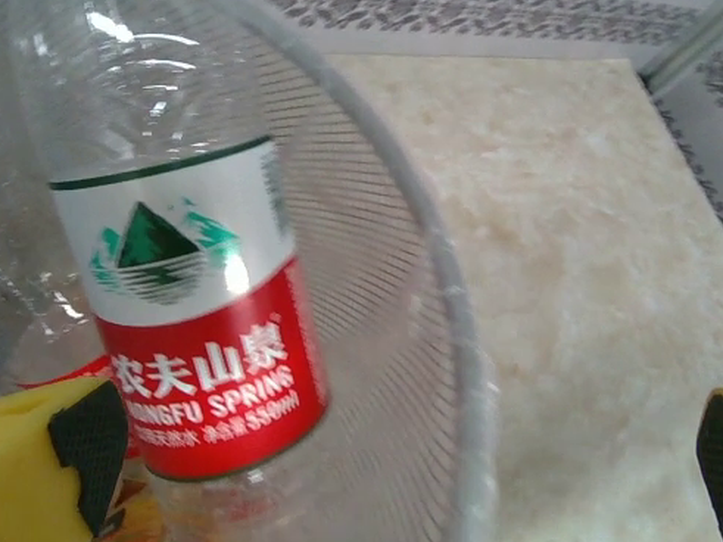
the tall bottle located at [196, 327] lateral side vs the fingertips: left
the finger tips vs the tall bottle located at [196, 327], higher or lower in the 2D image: lower
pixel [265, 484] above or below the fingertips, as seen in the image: below
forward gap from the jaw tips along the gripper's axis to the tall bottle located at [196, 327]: 5 centimetres
